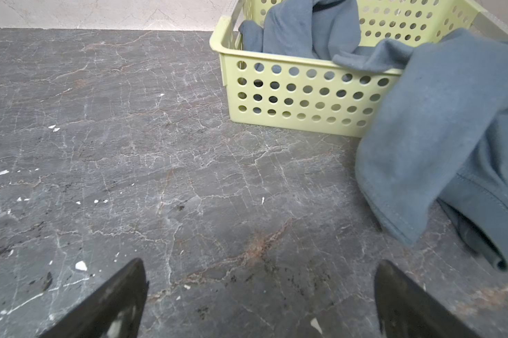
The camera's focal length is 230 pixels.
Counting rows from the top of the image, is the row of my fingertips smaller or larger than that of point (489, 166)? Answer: larger
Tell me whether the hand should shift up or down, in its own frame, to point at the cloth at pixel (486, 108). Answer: up
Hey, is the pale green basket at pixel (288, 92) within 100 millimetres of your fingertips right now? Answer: no
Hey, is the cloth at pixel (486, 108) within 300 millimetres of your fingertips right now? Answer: yes
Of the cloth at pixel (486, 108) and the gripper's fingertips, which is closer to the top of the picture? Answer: the cloth at pixel (486, 108)
